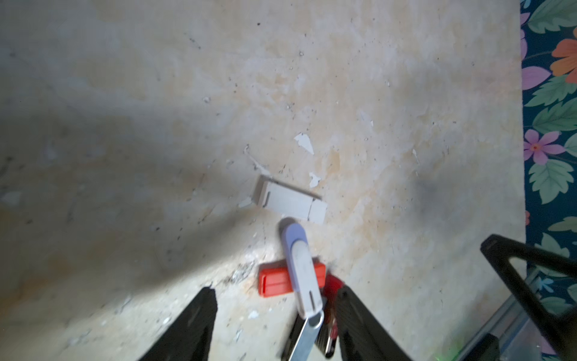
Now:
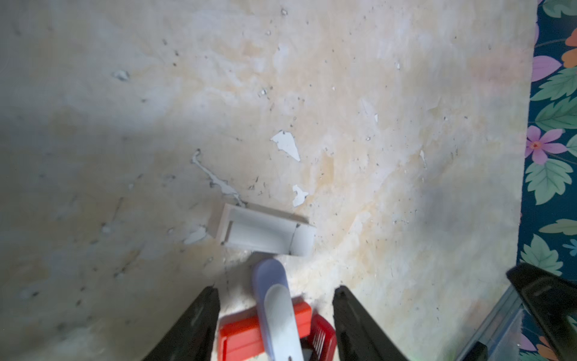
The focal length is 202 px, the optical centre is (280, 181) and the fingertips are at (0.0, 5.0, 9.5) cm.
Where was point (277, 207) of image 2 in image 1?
[298, 186]
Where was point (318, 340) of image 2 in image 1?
[331, 292]
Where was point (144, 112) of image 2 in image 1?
[217, 121]
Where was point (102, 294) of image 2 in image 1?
[191, 234]
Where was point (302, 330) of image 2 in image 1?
[320, 281]
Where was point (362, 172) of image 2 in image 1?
[362, 165]
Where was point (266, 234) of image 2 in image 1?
[291, 204]
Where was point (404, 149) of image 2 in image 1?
[397, 148]
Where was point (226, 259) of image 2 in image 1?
[264, 221]
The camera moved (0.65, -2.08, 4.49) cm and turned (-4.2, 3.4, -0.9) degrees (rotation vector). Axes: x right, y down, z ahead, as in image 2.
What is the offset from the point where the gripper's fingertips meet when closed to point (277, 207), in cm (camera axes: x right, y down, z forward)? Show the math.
Match in image 1: (298, 186)
Lens distortion: small
With the camera's turn undone = (298, 186) rotated by (4.2, -3.4, 0.9) degrees = (286, 171)
Parallax in y = 171 - 207 = -36 px
Pixels from centre = 171 - 181 = -10 px
Depth = (focal length × move down - pixels from centre × move ahead) / parallax = (202 × (-2.08) - (-10) × 4.49) / (-36) = (-420.16 - (-44.9)) / (-36) = -375.26 / (-36) = 10.4 cm
Right of the camera = (x - centre x) × depth / focal length = (277 - 280) × 10.4 / 202 = -0.2 cm
Down from the camera = (y - centre y) × depth / focal length = (207 - 181) × 10.4 / 202 = 1.3 cm
From the fingertips = (right, down, depth) - fingertips = (-0.2, 1.3, 10.4) - (0.0, 5.0, 9.5) = (-0.2, -3.7, 0.9) cm
Would closing now pinch that exact spot? no
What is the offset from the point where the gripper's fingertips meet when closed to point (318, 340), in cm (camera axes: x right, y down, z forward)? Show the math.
Match in image 1: (331, 292)
Lens distortion: small
With the camera's turn undone = (331, 292) rotated by (4.2, -3.4, 0.9) degrees = (315, 273)
Parallax in y = 273 - 340 = -67 px
Pixels from centre = 273 - 181 = 92 px
Depth = (focal length × move down - pixels from centre × move ahead) / parallax = (202 × (-2.08) - 92 × 4.49) / (-67) = (-420.16 - 413.08) / (-67) = -833.24 / (-67) = 12.4 cm
Right of the camera ≈ 2.3 cm
Down from the camera ≈ 9.1 cm
From the fingertips = (right, down, depth) - fingertips = (2.3, 9.1, 12.4) - (0.0, 5.0, 9.5) = (2.3, 4.1, 2.9) cm
Would closing now pinch that exact spot? no
